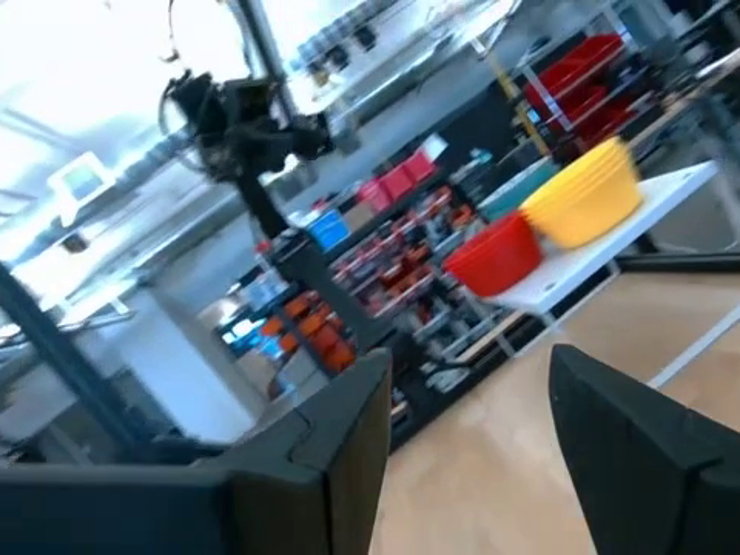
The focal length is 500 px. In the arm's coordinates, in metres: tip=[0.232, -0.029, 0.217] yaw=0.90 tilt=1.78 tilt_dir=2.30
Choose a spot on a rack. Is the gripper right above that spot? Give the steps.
Rack: at (646, 215)
Spot straight below the gripper: below the image
Offset right in the image ≈ 0.185 m
Offset up in the image ≈ 0.356 m
Image right, in the arm's axes = (cos(yaw), sin(yaw)) = (cos(0.90), sin(0.90)) = (0.622, 0.783)
Image up, in the arm's axes = (-sin(yaw), cos(yaw)) = (-0.783, 0.622)
Move = offset right × image right + offset up × image up = 0.185 × (0.622, 0.783) + 0.356 × (-0.783, 0.622) = (-0.164, 0.366) m
Goal = tip + move = (0.232, -0.029) + (-0.164, 0.366) = (0.068, 0.337) m
Length of the move = √((-0.164)² + 0.366²) = 0.401 m
Lined up (within 0.02 m)? 0.401 ≥ 0.02, so no
